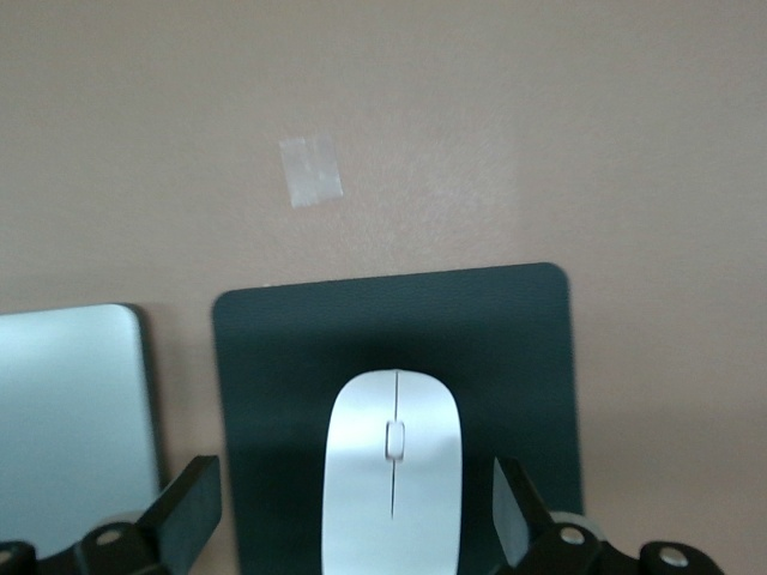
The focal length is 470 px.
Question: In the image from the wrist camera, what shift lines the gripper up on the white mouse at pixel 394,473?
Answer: 1.3 centimeters to the right / 1.4 centimeters down

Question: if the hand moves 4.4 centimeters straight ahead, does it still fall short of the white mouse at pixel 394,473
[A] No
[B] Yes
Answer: A

